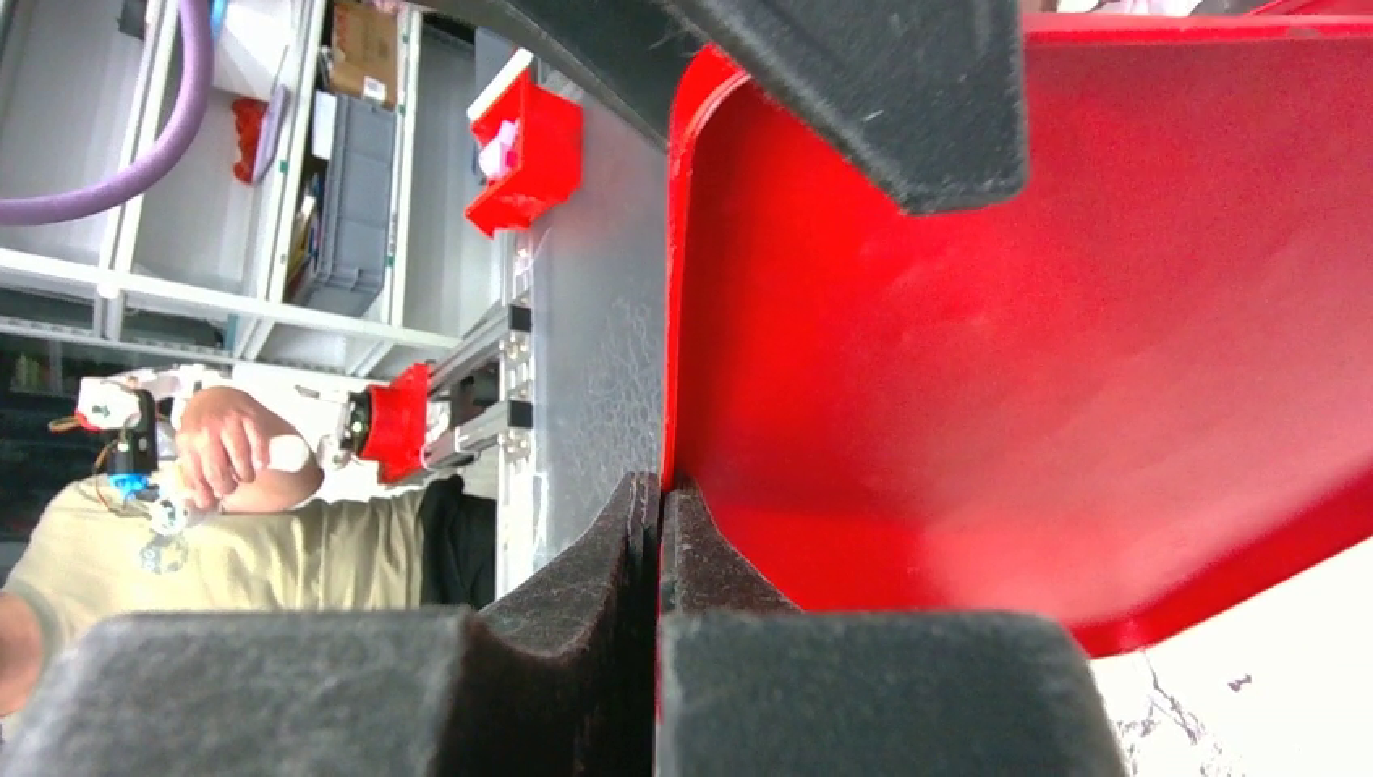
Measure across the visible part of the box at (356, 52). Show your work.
Actual span ≈ 20.9 cm
Edge pixels: (333, 50), (397, 56)
Span in the image = √((397 − 333)² + (56 − 50)²) = 64 px
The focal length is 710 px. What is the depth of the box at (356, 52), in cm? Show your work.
Depth = focal length × actual span / span in the image = 710 × 20.9 / 64 = 231.9 cm
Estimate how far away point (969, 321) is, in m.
0.120
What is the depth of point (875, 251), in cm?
10.4
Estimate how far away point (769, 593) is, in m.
0.081
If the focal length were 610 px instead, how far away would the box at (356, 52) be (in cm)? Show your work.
Depth = focal length × actual span / span in the image = 610 × 20.9 / 64 = 199.2 cm
